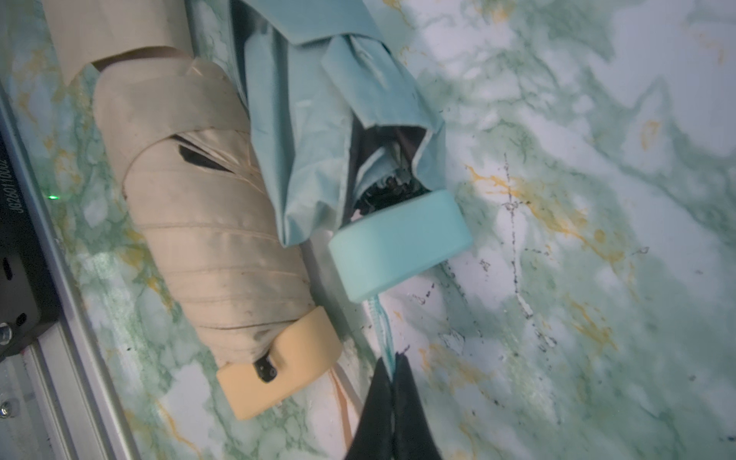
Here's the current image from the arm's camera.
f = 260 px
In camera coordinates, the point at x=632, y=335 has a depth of 10.9 cm.
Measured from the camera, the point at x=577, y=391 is 11.2 cm away.
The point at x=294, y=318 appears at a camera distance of 11.0 cm.
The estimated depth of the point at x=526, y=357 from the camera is 11.7 cm.
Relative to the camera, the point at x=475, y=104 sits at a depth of 12.5 cm.
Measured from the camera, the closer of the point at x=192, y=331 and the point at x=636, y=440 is the point at x=636, y=440.
